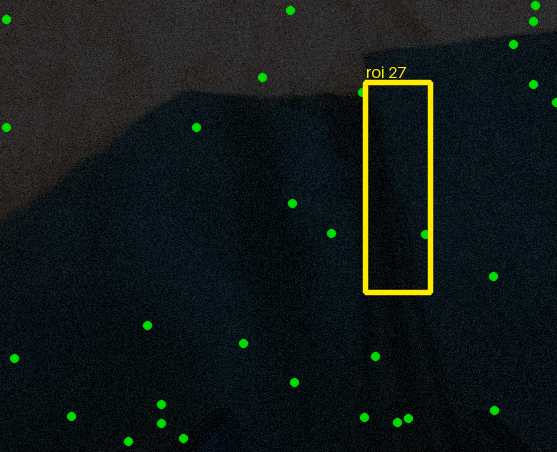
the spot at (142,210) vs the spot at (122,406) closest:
spot at (122,406)
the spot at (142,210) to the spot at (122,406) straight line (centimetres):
7.8
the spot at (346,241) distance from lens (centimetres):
22.9
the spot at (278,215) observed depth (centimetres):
23.8
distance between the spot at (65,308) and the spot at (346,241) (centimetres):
11.1
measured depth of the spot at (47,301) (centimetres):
23.0
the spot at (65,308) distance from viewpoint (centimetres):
22.8
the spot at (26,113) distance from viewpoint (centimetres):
32.1
